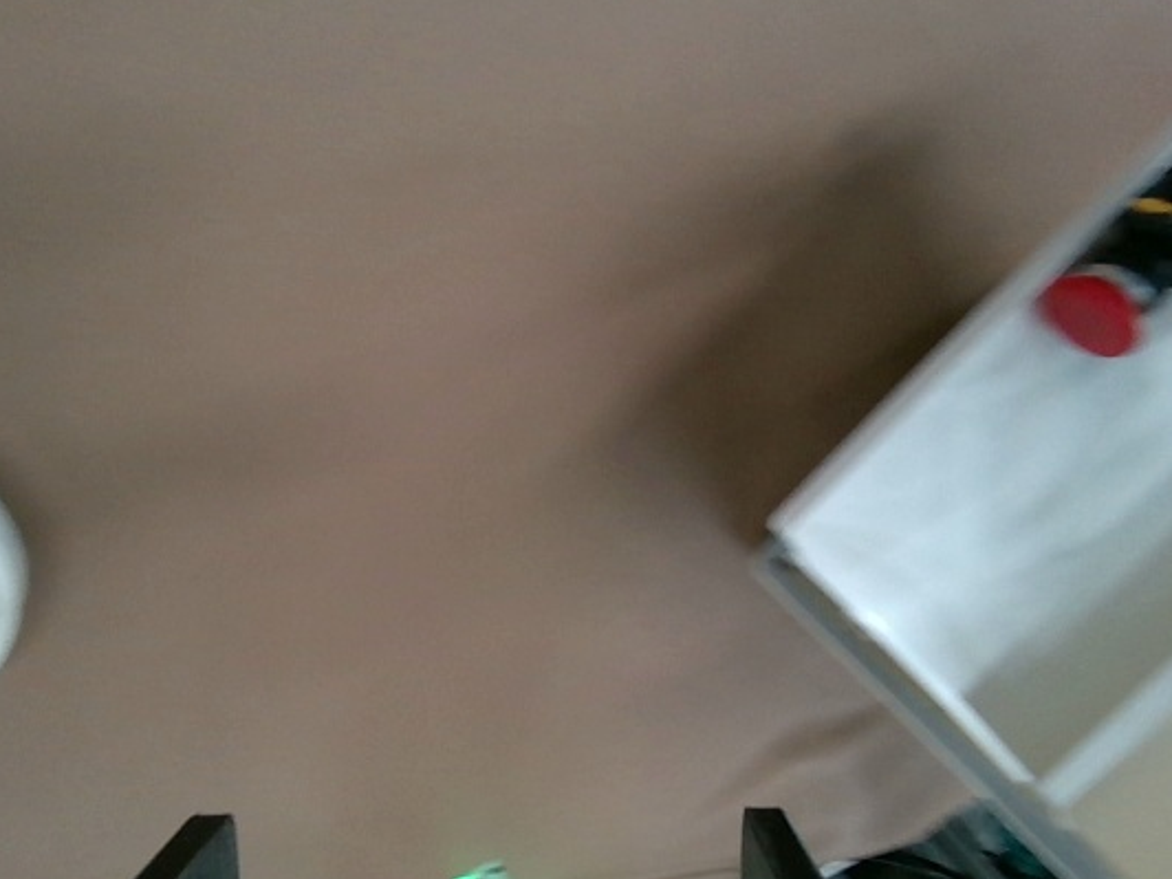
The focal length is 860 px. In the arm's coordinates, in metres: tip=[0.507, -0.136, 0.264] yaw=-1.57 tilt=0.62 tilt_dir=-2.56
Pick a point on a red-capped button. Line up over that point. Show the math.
Red-capped button: pixel (1111, 322)
Going straight down, the gripper lands at: (297, 329)
Offset right in the picture ≈ 0.355 m
Offset up in the picture ≈ -0.010 m
Picture right, in the arm's axes = (cos(yaw), sin(yaw)) = (cos(-1.57), sin(-1.57)) = (0.001, -1.000)
Picture up, in the arm's axes = (-sin(yaw), cos(yaw)) = (1.000, 0.001)
Move = offset right × picture right + offset up × picture up = 0.355 × (0.001, -1.000) + (-0.010) × (1.000, 0.001) = (-0.010, -0.355) m
New position = tip + move = (0.507, -0.136) + (-0.010, -0.355) = (0.497, -0.491) m
Distance to move = √((-0.010)² + (-0.355)²) = 0.355 m
Lined up before the move (within 0.02 m)? 0.355 ≥ 0.02, so no
